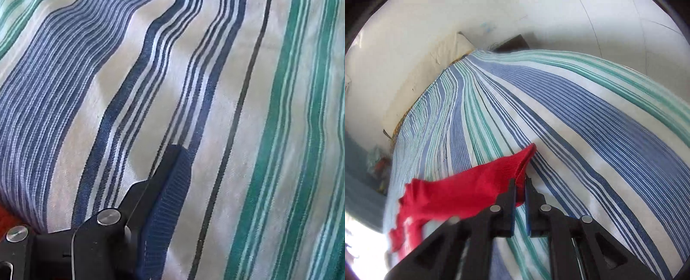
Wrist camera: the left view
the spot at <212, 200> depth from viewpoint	0.143 metres.
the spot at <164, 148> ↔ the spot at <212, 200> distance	0.032 metres.
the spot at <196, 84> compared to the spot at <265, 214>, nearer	The spot at <265, 214>.
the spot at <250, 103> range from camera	0.155 metres.
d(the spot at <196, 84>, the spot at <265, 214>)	0.071 metres.
